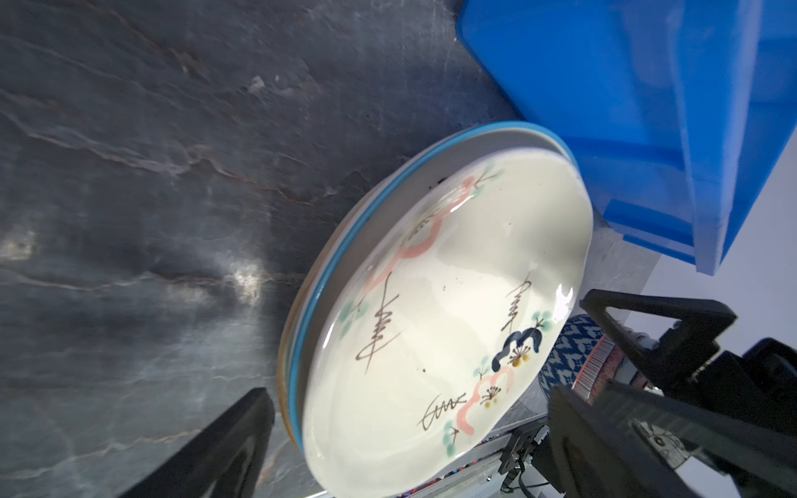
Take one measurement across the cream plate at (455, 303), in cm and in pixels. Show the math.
True size ≈ 18.0 cm
Edges: (314, 475), (577, 172)
Size in pixels = sqrt((577 - 314)^2 + (475 - 172)^2) = 401 px
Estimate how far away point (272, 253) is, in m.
0.118
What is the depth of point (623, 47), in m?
0.094
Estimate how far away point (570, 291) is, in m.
0.208
